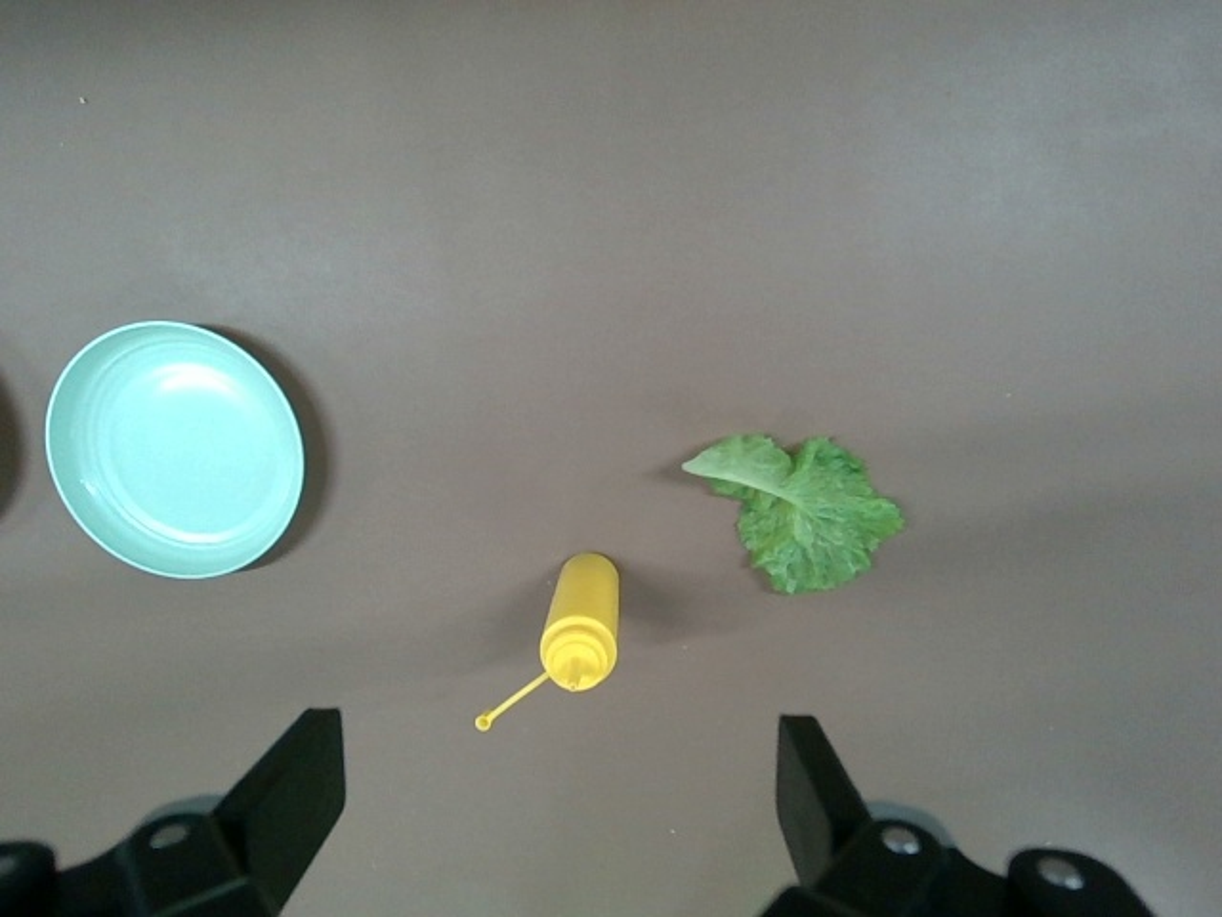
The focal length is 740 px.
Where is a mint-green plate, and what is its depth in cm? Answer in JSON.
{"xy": [176, 457], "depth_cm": 57.6}
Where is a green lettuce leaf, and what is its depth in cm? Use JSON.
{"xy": [812, 516], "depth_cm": 55.4}
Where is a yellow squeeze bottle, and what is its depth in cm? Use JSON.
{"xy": [583, 619], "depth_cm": 45.0}
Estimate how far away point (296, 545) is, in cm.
59.3
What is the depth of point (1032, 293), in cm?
53.6
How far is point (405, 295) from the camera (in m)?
0.55
